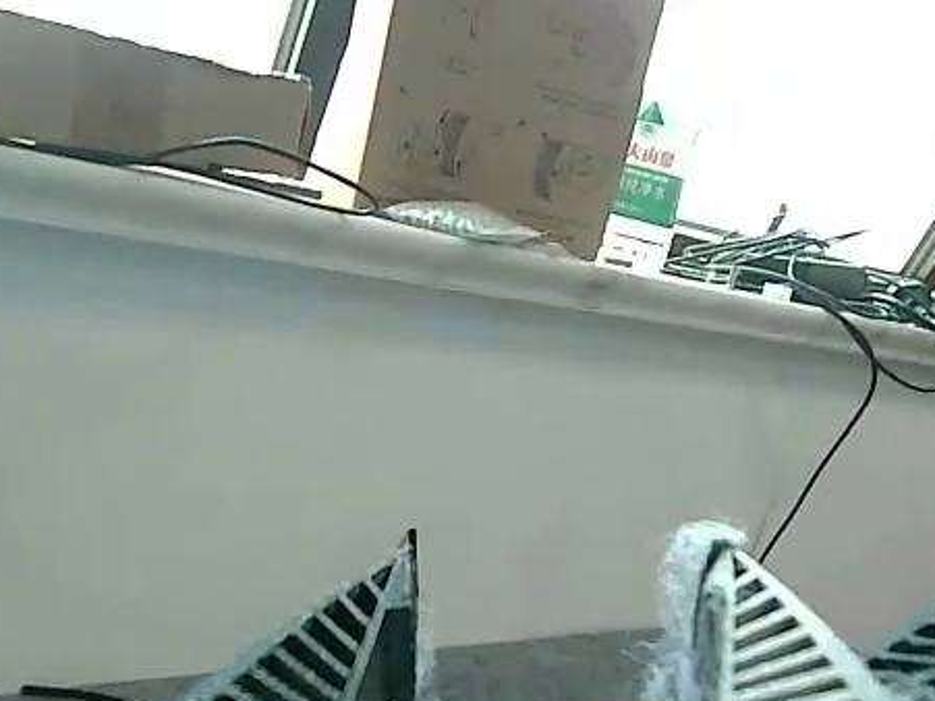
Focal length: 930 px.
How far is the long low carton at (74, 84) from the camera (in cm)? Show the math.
Actual size ~ 4.6 cm
Endpoints: (63, 141), (86, 32)
Apparent size = sqrt((86 - 63)**2 + (141 - 32)**2) = 111 px
Depth = focal length * actual size / apparent size = 930 * 4.6 / 111 = 38.5 cm
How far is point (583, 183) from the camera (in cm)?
55.0
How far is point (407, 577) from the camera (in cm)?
12.7
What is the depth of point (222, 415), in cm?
49.9
